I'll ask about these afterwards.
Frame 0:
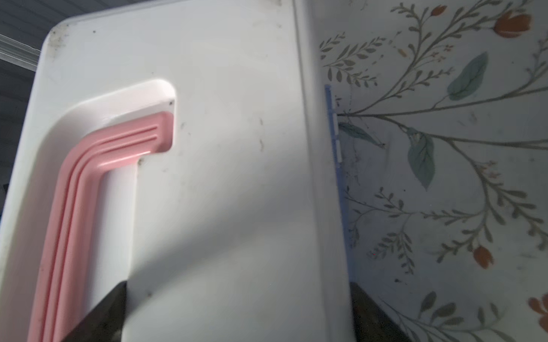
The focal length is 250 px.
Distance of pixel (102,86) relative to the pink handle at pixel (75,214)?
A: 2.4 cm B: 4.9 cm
B
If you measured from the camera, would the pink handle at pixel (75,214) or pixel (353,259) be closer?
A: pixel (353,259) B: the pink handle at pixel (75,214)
B
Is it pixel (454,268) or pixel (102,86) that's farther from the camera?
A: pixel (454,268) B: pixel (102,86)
A
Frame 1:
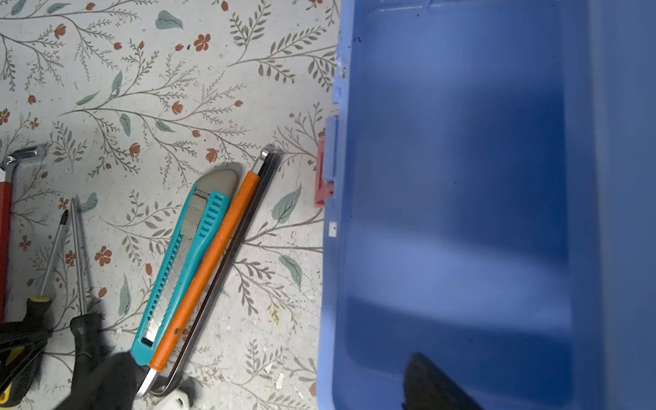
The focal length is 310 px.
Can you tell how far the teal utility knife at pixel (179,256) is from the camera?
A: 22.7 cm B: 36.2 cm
A
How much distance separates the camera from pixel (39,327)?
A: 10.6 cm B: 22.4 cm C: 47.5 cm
B
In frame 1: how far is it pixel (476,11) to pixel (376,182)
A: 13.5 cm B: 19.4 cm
A
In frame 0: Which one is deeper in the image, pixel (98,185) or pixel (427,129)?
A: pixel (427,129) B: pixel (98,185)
A
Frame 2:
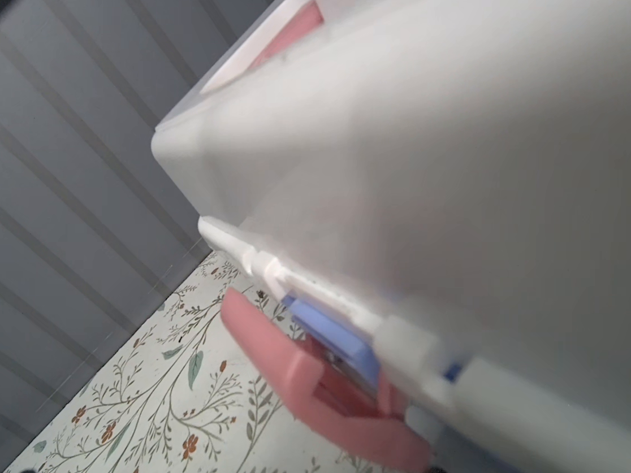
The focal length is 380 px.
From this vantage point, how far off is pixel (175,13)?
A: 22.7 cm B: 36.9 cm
B
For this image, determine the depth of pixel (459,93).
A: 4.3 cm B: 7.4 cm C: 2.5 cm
A
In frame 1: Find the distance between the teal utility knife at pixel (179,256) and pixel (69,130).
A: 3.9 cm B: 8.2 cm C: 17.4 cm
C
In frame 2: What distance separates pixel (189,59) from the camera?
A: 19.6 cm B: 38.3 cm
B
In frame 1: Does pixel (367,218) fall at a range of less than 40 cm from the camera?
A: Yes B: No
A
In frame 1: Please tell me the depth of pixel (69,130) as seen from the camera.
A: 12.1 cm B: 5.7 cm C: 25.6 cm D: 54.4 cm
C
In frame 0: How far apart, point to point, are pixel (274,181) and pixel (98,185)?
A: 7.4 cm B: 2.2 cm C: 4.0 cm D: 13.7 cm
A
